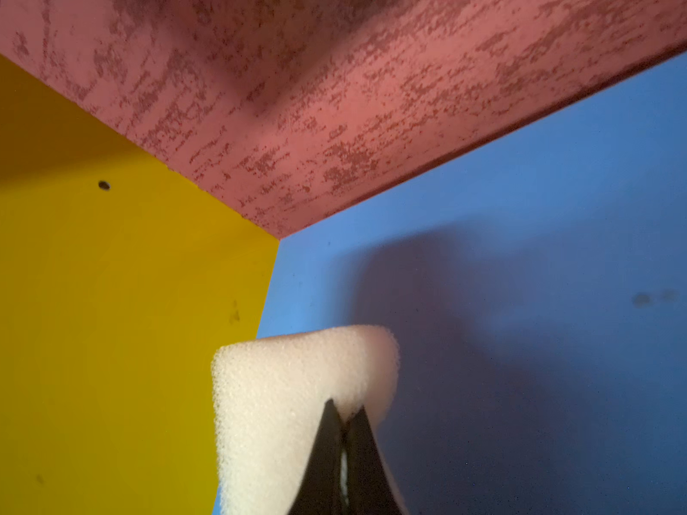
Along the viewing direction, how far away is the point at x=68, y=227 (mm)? 152 mm
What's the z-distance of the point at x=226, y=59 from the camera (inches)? 9.0 in
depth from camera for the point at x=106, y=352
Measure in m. 0.154 m
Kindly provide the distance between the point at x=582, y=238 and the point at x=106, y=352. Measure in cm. 22.9 cm
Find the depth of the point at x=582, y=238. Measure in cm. 11.2 cm
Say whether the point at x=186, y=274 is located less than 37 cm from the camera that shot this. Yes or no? yes
